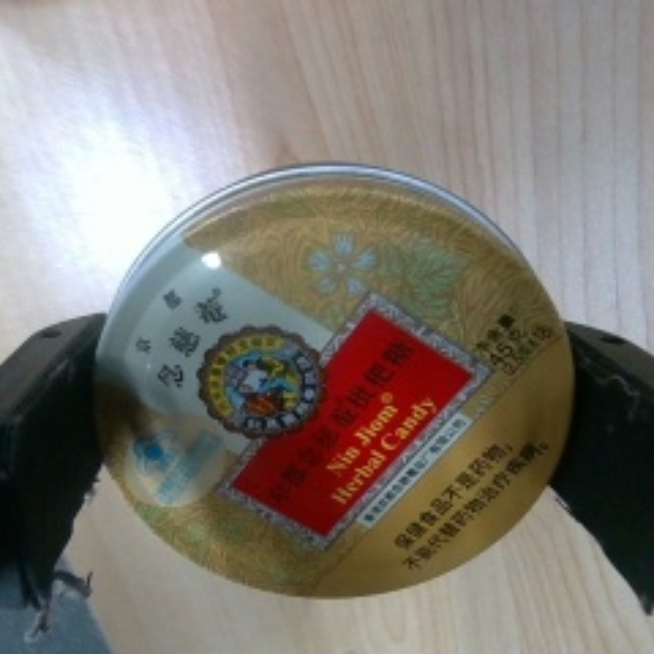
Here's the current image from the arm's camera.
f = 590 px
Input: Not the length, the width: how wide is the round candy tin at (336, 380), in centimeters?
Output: 6.6
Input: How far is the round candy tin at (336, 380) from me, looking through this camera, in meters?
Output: 0.080
